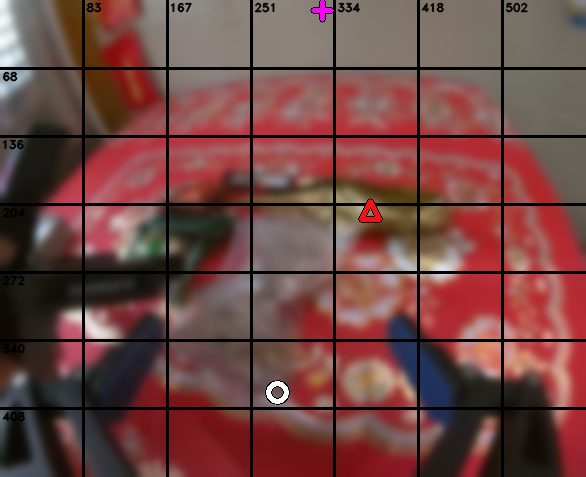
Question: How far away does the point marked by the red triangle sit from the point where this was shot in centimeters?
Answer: 18.7

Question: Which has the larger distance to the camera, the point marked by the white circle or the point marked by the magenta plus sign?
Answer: point marked by the magenta plus sign

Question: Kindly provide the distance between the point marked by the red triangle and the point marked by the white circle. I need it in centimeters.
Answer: 13.6

